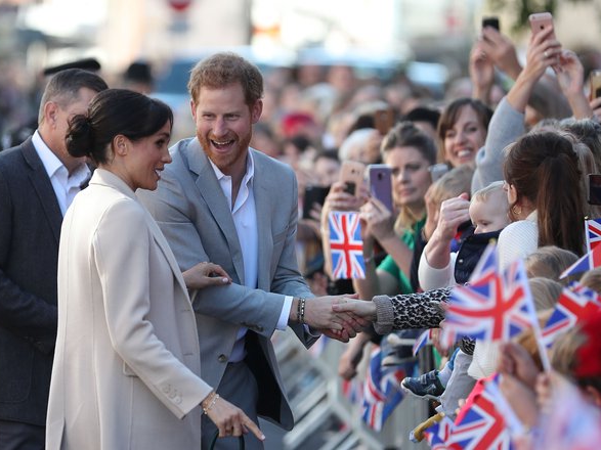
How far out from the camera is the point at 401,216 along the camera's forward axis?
16.5m

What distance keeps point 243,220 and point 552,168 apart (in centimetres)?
186

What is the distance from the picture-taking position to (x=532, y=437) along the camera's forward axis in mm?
7135

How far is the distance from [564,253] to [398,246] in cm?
501

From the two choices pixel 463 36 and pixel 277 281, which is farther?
pixel 463 36

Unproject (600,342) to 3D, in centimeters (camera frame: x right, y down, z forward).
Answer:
(70, 28, 667)

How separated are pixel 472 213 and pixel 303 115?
22510 millimetres

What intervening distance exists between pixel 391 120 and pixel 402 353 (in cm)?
552

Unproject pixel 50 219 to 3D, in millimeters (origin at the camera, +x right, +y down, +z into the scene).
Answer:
(-1087, -25, 12378)

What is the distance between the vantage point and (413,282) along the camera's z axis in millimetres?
14608

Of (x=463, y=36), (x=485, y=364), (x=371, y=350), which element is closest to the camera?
(x=485, y=364)

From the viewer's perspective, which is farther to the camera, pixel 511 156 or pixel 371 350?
pixel 371 350

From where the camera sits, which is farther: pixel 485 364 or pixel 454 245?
pixel 454 245

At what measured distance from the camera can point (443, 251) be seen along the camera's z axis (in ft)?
41.5

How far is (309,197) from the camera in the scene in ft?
59.4

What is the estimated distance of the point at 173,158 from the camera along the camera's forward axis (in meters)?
12.2

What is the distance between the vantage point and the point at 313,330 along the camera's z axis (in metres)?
12.3

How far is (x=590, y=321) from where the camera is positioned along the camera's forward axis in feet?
22.9

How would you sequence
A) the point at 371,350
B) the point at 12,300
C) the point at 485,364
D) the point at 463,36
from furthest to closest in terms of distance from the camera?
the point at 463,36 → the point at 371,350 → the point at 12,300 → the point at 485,364

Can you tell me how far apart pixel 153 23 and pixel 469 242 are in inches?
2334

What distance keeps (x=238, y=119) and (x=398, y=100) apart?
2044cm

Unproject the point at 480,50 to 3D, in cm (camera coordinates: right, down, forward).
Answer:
(105, -102, 1662)

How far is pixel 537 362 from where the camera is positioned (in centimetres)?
800
